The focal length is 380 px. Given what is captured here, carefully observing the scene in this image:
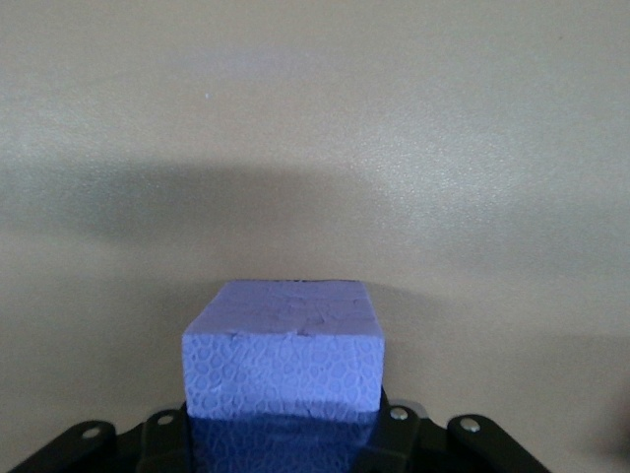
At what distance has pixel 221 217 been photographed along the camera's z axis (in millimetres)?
163

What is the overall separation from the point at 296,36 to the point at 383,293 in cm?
11.4

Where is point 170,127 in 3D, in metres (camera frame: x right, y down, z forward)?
(-0.061, -0.046, 0.159)

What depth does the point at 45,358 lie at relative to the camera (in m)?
0.170

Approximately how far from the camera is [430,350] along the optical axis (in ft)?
0.565

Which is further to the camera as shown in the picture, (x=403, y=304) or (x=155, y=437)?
(x=403, y=304)

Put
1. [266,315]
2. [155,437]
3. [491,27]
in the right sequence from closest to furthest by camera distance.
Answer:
[155,437]
[266,315]
[491,27]

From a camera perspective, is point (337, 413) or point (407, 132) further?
point (407, 132)

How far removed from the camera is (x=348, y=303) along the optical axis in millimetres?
140

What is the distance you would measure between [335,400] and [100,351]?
0.386 feet

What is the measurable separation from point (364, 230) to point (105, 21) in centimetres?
13.6

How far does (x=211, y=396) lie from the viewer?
4.46 inches

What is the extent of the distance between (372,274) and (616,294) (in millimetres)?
111

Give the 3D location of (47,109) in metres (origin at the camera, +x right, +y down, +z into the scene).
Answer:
(-0.112, -0.053, 0.157)

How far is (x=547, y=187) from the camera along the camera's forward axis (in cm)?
16.4

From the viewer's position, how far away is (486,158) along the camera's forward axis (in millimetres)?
162

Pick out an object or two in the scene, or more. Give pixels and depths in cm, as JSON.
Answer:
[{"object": "purple block", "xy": [283, 349], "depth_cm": 11.0}]

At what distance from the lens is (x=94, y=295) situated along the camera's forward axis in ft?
0.548
